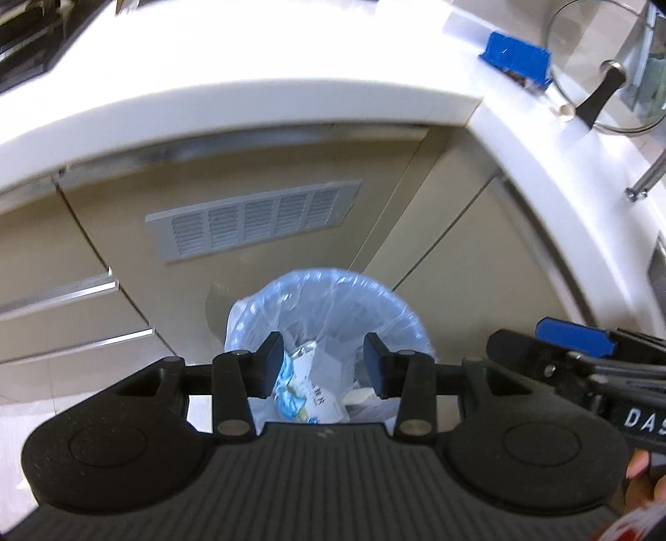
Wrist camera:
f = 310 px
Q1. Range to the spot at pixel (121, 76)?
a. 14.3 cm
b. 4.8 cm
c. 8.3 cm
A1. a

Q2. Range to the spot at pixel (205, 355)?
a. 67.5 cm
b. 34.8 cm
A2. a

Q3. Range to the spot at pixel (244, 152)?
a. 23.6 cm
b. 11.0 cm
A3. a

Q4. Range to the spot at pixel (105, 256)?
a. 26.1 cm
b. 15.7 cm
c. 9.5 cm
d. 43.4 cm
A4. a

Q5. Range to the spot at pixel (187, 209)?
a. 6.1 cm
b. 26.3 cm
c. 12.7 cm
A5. b

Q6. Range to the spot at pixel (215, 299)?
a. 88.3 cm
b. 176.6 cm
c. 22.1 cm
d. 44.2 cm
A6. d

